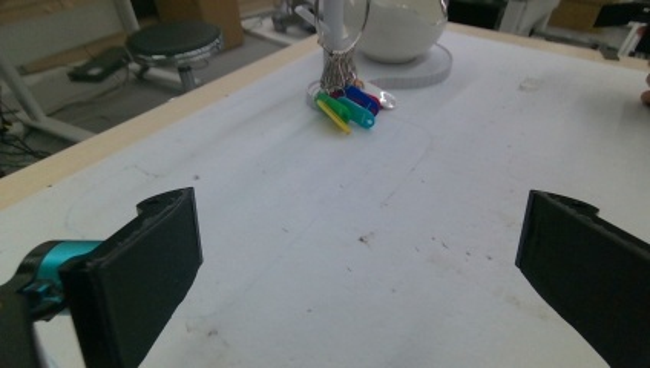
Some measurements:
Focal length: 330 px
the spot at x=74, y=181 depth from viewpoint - 11.2in
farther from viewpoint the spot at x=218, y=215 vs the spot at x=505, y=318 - the spot at x=218, y=215
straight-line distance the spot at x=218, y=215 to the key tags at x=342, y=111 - 6.6in
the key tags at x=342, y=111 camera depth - 13.6in
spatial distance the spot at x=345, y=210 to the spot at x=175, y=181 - 5.9in
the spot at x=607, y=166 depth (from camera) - 12.2in
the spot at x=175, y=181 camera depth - 11.3in
